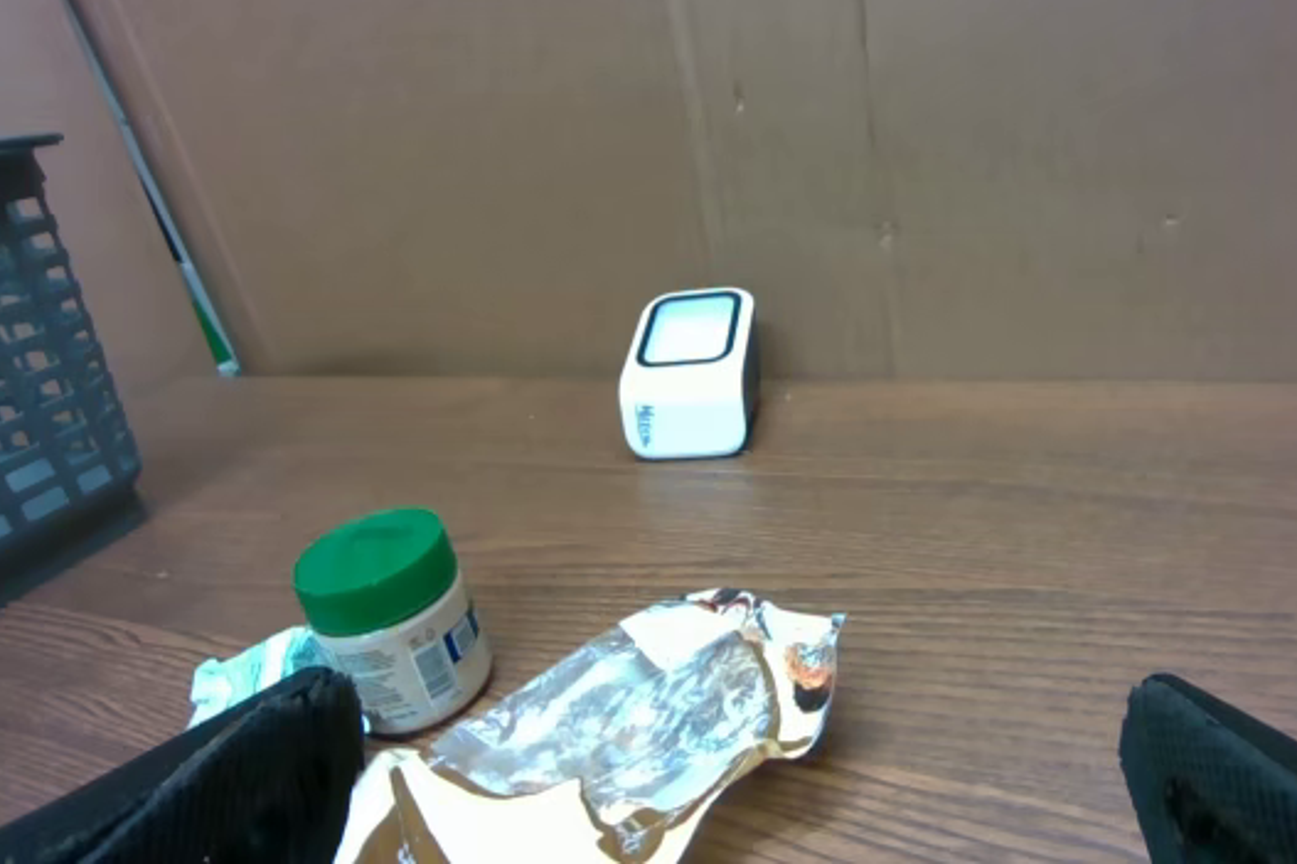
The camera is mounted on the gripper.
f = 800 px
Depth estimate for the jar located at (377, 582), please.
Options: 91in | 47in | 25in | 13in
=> 13in
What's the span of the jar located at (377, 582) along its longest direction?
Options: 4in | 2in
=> 4in
